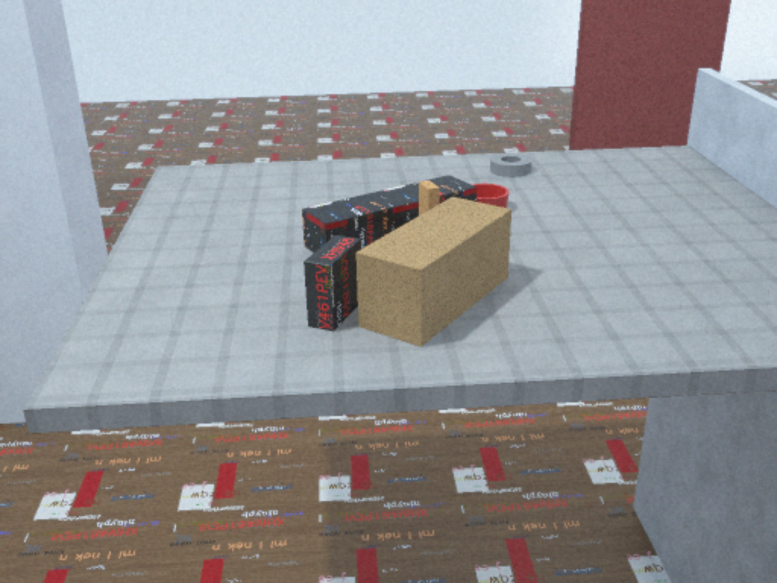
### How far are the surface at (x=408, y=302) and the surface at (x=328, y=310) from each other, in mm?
90 millimeters.

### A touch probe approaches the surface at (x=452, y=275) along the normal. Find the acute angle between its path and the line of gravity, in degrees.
90°.

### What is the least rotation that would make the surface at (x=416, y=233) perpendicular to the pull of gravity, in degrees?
0°.

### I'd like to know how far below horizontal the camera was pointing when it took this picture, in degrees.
27°.

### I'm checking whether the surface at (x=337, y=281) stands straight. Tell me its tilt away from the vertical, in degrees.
0°.

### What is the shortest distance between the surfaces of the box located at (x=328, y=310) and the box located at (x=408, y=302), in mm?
20 millimeters.

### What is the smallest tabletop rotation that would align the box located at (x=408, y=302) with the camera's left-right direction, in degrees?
56°.

